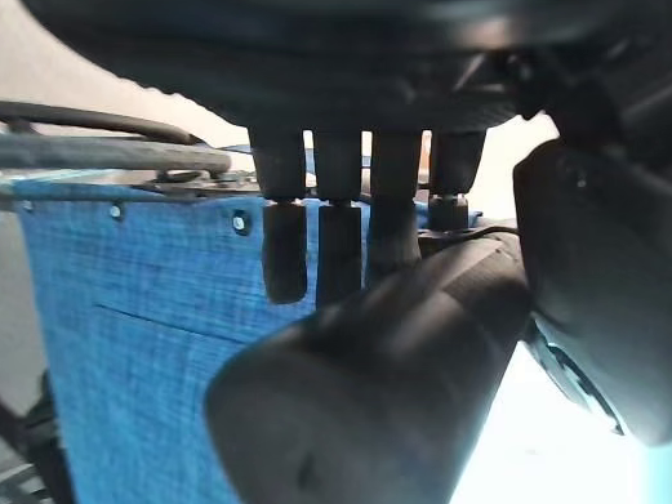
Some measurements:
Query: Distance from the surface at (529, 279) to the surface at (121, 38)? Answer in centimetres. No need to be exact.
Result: Roughly 9 cm.
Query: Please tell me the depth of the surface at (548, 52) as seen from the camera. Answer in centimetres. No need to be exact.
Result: Roughly 6 cm.
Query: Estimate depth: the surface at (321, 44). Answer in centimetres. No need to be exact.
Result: Roughly 6 cm.
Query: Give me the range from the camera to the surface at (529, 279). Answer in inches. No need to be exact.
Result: Roughly 3 in.
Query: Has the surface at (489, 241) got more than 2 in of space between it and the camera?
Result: Yep.
